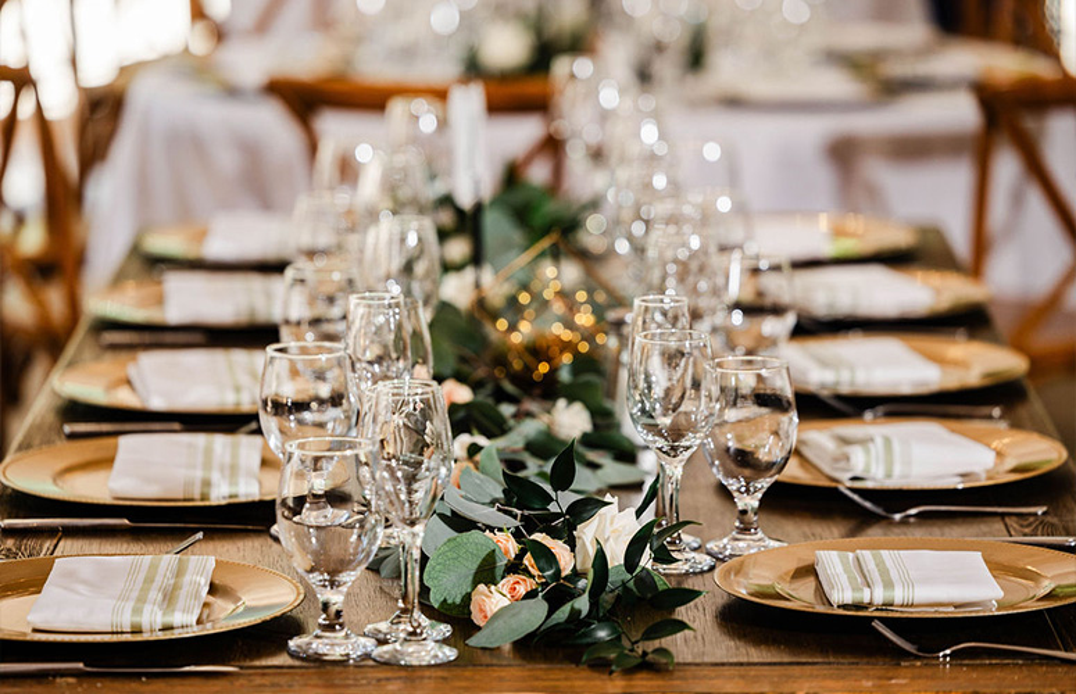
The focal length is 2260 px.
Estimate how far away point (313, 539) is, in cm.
191.5
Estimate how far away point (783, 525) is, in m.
2.292
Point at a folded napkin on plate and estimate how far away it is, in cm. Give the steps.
Position in the image: (896, 453)
Edges: (799, 449), (994, 457)
Apparent size = sqrt((994 - 799)^2 + (457 - 449)^2) = 195 px
Real size ≈ 21.0 cm
Depth = focal length * real size / apparent size = 2260 * 21.0 / 195 = 243.4 cm
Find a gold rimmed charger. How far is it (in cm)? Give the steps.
Position in the image: (1000, 439)
Edges: (789, 461), (1066, 453)
Apparent size = sqrt((1066 - 789)^2 + (461 - 453)^2) = 277 px
Real size ≈ 30.1 cm
Depth = focal length * real size / apparent size = 2260 * 30.1 / 277 = 245.6 cm
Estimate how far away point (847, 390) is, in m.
2.761
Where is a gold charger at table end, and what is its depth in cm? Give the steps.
Position in the image: (951, 362)
Edges: (796, 385), (1029, 362)
Apparent size = sqrt((1029 - 796)^2 + (385 - 362)^2) = 234 px
Real size ≈ 29.6 cm
Depth = focal length * real size / apparent size = 2260 * 29.6 / 234 = 285.9 cm
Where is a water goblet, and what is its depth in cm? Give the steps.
Position in the image: (329, 532)
Edges: (329, 437), (329, 659)
Apparent size = 659 - 437 = 222 px
Real size ≈ 18.9 cm
Depth = focal length * real size / apparent size = 2260 * 18.9 / 222 = 192.4 cm
